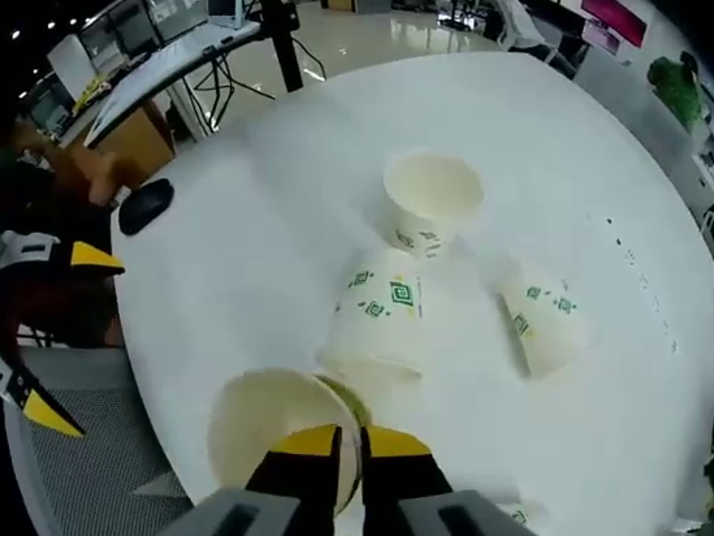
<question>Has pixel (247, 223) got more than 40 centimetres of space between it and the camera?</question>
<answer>no</answer>
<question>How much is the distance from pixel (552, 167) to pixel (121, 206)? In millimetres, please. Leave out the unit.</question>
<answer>626</answer>
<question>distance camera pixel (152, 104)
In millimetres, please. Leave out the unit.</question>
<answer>1329</answer>
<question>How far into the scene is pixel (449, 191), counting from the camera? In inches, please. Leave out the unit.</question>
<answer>7.2</answer>
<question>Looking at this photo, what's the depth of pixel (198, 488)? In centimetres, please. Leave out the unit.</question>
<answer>15.9</answer>
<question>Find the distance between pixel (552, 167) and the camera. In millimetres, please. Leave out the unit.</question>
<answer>303</answer>
